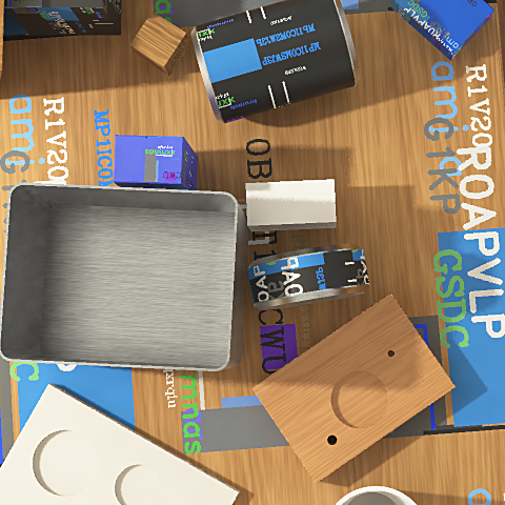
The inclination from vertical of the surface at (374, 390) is 90 degrees.
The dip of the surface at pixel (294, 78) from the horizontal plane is 45 degrees.
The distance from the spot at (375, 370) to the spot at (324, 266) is 10cm.
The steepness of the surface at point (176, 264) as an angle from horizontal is 0 degrees.
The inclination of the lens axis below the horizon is 84 degrees.
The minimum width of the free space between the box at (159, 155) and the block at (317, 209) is 4cm.
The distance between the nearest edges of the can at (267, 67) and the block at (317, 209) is 5cm.
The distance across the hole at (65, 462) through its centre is 5cm.
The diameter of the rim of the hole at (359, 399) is 4cm.
